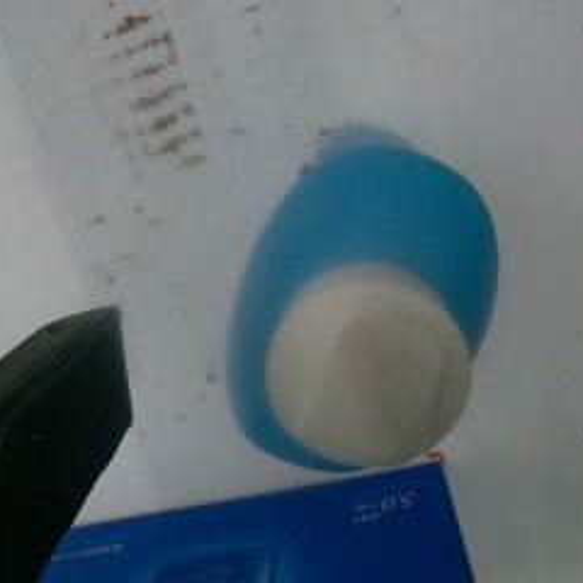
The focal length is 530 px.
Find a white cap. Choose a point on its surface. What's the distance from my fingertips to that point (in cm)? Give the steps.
Where the fingertips would meet: pixel (361, 322), depth: about 11.2 cm
White cap: pixel (368, 358), depth: about 7.9 cm
Ahead = object depth - fingertip depth = 7.9 - 11.2 = -3.3 cm
Right of the fingertips: about -0.2 cm
Down from the fingertips: about 0.3 cm
Total distance = sqrt(ahead^2 + right^2 + down^2) = sqrt((-3.3)^2 + (-0.2)^2 + 0.3^2) = 3.3 cm
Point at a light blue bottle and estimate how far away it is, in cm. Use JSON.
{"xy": [368, 290], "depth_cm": 8.1}
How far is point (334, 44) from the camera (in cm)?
23.8
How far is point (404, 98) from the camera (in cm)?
24.4
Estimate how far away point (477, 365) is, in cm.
28.2
